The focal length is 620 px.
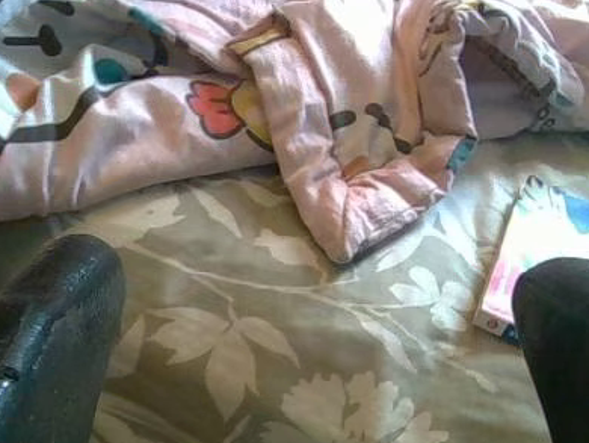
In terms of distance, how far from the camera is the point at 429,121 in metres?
0.44

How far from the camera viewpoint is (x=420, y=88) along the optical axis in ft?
1.46

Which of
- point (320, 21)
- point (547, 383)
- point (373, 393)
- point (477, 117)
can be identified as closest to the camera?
point (547, 383)

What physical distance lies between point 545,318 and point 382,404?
0.26 meters

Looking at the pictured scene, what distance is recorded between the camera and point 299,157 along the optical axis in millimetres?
404

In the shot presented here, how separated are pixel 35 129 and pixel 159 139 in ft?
0.24

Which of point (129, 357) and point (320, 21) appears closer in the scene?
point (129, 357)

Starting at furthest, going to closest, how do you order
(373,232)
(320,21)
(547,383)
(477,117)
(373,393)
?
1. (477,117)
2. (320,21)
3. (373,232)
4. (373,393)
5. (547,383)

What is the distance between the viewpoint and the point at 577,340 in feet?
0.27

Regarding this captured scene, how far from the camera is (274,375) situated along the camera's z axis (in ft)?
1.13

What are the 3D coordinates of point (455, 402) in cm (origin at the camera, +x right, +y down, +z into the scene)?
(8.7, 9.9, 33.4)

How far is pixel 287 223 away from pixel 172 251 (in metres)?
0.08

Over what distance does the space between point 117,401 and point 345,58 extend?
0.28 m

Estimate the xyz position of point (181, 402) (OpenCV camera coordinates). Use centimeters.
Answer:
(-6.7, 10.8, 36.1)

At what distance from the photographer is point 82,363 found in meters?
0.08

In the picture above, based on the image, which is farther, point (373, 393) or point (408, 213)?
point (408, 213)

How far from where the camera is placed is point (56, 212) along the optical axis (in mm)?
367

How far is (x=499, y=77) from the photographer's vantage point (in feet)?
1.62

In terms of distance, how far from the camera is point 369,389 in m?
0.34

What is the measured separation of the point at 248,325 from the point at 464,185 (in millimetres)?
209

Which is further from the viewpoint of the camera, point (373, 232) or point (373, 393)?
point (373, 232)

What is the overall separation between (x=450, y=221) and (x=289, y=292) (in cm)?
13.9

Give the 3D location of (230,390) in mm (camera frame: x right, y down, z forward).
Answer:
(-37, 97, 347)
